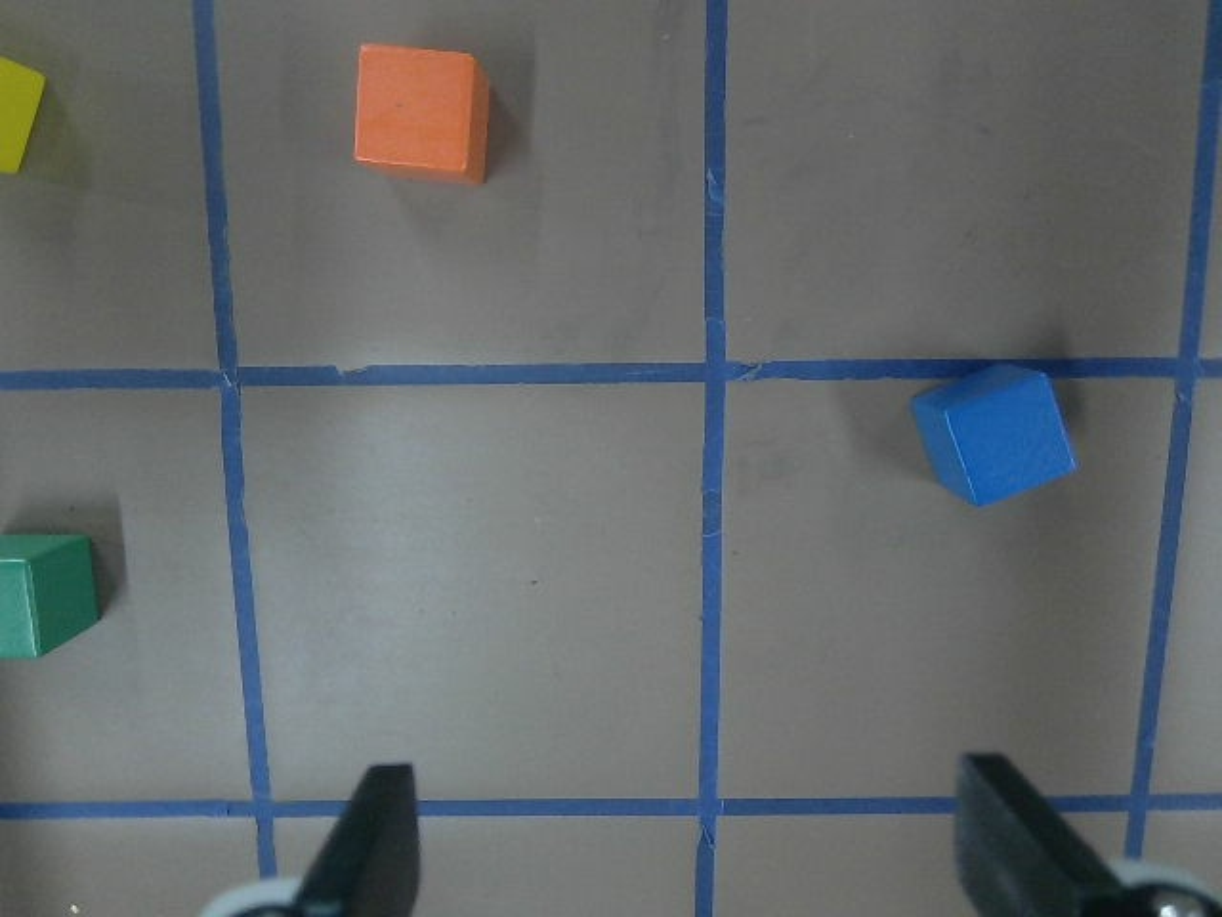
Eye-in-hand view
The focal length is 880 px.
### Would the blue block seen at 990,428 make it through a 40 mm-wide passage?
No

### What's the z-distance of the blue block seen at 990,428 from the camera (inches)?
About 15.7 in

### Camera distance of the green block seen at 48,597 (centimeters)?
About 42.6 cm

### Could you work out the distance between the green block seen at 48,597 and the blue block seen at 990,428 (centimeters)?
About 45.2 cm

